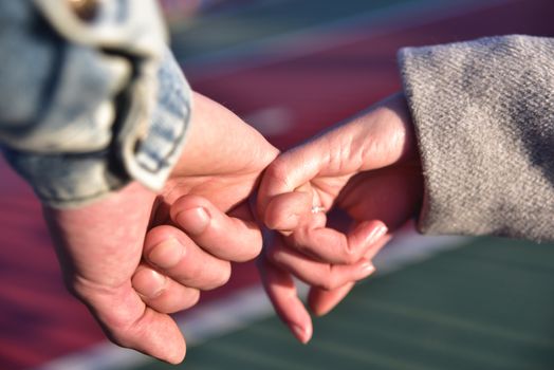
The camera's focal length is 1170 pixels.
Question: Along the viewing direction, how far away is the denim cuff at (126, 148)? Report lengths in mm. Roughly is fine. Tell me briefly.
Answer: The range from the camera to the denim cuff at (126, 148) is 639 mm.

